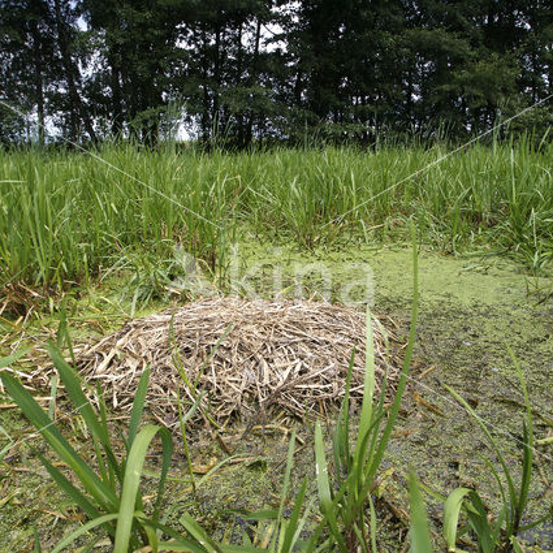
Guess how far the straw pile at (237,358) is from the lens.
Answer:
1.82 m
